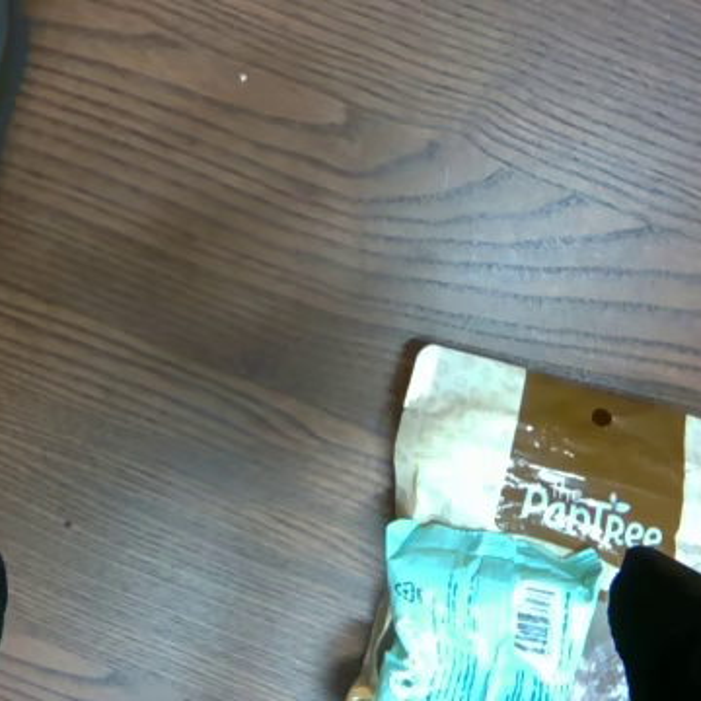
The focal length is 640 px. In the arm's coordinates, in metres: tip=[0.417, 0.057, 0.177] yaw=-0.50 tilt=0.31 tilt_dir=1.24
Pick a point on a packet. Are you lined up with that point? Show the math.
Packet: at (540, 458)
Spot straight below the gripper: (318, 366)
Offset right in the image ≈ 0.086 m
Offset up in the image ≈ -0.028 m
Image right, in the arm's axes = (cos(yaw), sin(yaw)) = (cos(-0.50), sin(-0.50)) = (0.878, -0.479)
Image up, in the arm's axes = (-sin(yaw), cos(yaw)) = (0.479, 0.878)
Move = offset right * image right + offset up * image up = 0.086 * (0.878, -0.479) + (-0.028) * (0.479, 0.878) = (0.062, -0.066) m
Goal = tip + move = (0.417, 0.057) + (0.062, -0.066) = (0.479, -0.009) m
Distance to move = sqrt(0.062^2 + (-0.066)^2) = 0.091 m
Lined up (within 0.02 m)? 0.091 >= 0.02, so no
